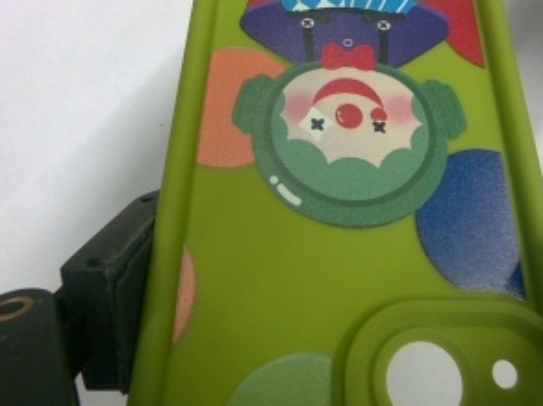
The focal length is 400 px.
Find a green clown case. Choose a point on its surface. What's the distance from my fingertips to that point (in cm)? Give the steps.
Where the fingertips would meet: pixel (341, 210), depth: about 11.4 cm
Green clown case: pixel (354, 286), depth: about 6.7 cm
Ahead = object depth - fingertip depth = 6.7 - 11.4 = -4.7 cm
Right of the fingertips: about -0.2 cm
Down from the fingertips: about 1.0 cm
Total distance = sqrt(ahead^2 + right^2 + down^2) = sqrt((-4.7)^2 + (-0.2)^2 + 1.0^2) = 4.8 cm
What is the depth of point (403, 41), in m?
0.085
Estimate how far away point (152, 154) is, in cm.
17.4
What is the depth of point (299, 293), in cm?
6.6
